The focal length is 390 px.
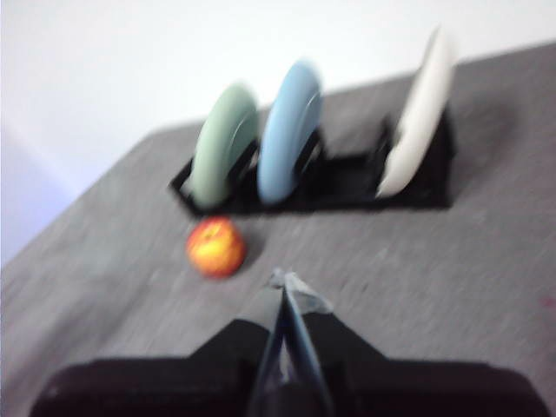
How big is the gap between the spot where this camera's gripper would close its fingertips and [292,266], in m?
0.342

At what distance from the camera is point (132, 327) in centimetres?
49.9

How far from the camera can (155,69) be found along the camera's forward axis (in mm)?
992

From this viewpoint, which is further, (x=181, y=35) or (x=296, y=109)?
(x=181, y=35)

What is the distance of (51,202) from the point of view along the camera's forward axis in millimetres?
1468

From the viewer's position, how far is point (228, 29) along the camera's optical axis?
2.805ft

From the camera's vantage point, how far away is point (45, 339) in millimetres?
551

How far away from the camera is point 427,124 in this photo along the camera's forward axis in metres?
0.413

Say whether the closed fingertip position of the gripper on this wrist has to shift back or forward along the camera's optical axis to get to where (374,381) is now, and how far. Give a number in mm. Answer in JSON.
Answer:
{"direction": "back", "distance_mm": 79}

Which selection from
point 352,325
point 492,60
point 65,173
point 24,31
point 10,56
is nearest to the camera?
point 352,325

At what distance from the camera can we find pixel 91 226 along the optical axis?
0.781 meters

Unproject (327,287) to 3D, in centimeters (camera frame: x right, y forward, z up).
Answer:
(4.6, 42.7, -8.7)

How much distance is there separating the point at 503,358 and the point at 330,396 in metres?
0.300

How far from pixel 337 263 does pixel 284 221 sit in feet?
0.405

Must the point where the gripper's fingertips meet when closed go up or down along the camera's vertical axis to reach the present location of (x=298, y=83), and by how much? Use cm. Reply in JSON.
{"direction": "up", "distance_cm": 17.0}

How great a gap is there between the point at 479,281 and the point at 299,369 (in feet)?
1.056

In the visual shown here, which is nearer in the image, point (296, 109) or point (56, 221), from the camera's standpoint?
point (296, 109)

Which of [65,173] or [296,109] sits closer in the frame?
[296,109]

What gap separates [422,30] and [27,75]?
1086mm

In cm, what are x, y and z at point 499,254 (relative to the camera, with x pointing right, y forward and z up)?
(20.6, 37.8, -4.5)

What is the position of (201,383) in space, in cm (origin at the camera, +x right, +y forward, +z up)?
(-1.1, 5.4, -2.4)

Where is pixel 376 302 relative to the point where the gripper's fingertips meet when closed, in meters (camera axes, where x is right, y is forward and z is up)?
(0.091, 0.254, -0.069)

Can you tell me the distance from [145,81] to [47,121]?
45.7 centimetres

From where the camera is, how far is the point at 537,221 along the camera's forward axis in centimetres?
39.0

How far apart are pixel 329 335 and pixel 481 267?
337 millimetres

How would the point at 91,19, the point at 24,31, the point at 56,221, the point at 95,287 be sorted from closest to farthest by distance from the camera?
1. the point at 95,287
2. the point at 56,221
3. the point at 91,19
4. the point at 24,31

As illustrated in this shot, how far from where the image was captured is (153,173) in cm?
87.2
